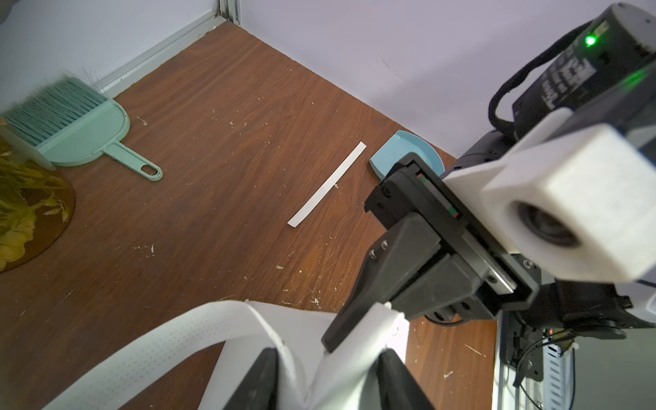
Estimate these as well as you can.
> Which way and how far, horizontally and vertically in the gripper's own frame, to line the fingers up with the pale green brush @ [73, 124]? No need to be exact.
left by 34 centimetres / up by 6 centimetres
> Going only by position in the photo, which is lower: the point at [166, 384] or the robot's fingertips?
the point at [166, 384]
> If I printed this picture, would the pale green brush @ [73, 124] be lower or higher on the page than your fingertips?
higher
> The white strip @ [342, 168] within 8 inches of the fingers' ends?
no
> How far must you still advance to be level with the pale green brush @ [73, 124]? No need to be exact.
27 centimetres
